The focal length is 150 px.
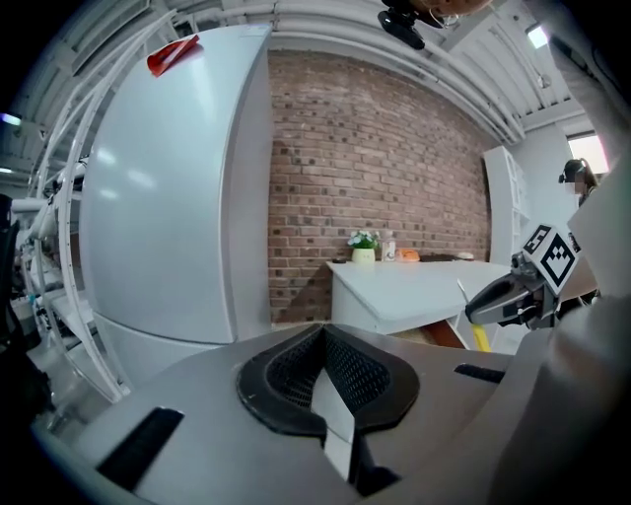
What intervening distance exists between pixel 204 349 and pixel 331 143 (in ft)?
3.45

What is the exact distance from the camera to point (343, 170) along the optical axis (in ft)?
2.66

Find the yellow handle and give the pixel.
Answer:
[480, 337]

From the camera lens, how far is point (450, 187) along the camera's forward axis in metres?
0.94

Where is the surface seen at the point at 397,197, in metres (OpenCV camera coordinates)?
(0.508, -0.352, 0.879)

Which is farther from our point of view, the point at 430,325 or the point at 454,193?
the point at 454,193

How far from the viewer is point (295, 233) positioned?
811 millimetres

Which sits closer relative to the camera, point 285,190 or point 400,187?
point 285,190

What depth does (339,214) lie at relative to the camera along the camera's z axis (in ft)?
2.74

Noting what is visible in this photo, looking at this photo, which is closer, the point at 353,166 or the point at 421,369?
the point at 421,369

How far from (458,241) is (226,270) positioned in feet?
5.11

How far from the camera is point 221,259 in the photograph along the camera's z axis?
207 millimetres

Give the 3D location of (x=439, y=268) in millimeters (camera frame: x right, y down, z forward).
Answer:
(619, 88, 653)

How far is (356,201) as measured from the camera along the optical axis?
2.763 feet

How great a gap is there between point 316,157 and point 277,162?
0.744ft

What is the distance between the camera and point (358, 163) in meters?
0.82

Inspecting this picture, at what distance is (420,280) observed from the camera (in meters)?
0.47

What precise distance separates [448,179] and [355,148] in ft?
2.77
